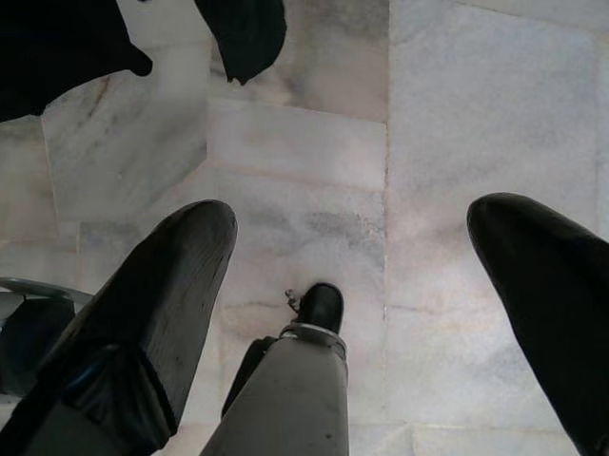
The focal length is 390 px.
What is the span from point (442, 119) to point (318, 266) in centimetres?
31.1

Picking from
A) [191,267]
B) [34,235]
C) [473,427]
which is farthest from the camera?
[34,235]

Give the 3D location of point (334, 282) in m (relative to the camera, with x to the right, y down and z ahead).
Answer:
(0.050, 0.092, 0.623)

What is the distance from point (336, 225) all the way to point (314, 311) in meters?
0.14

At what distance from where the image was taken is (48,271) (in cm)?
68.4

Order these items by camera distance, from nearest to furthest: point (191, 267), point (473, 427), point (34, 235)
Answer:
point (191, 267) → point (473, 427) → point (34, 235)

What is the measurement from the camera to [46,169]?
27.08 inches

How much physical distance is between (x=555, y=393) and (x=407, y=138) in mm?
582

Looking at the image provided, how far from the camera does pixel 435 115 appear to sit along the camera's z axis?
2.009 feet

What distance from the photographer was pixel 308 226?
630 mm

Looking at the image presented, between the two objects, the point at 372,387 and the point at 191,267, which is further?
the point at 372,387

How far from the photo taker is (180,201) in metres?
0.65

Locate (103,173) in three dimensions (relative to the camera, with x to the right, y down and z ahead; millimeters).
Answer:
(-354, -93, 673)

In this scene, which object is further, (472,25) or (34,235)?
(34,235)

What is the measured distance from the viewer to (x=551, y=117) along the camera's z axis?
598 mm

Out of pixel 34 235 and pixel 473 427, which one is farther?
pixel 34 235

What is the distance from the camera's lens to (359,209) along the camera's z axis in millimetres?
622

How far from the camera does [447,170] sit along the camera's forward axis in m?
0.61

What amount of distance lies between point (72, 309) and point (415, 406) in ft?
1.71

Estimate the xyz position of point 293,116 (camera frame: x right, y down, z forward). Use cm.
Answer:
(-1.7, -18.2, 63.3)

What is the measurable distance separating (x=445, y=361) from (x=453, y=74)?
462 mm

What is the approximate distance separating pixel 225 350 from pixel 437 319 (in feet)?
1.15

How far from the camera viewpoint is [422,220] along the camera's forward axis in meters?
0.61
